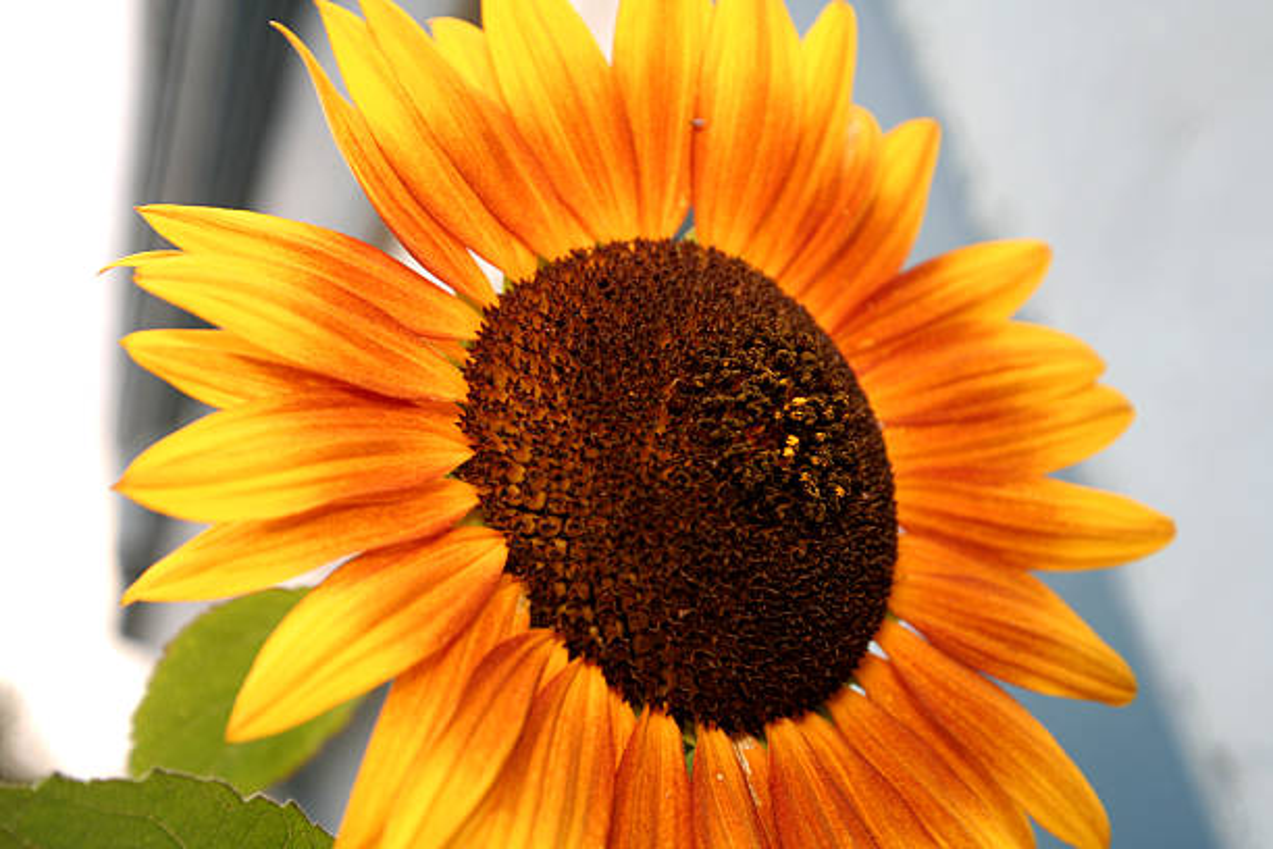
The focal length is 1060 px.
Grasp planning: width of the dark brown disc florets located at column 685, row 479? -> 8.3cm.
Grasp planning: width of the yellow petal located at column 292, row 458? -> 1.5cm.
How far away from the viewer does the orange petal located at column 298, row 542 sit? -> 14.3cm.
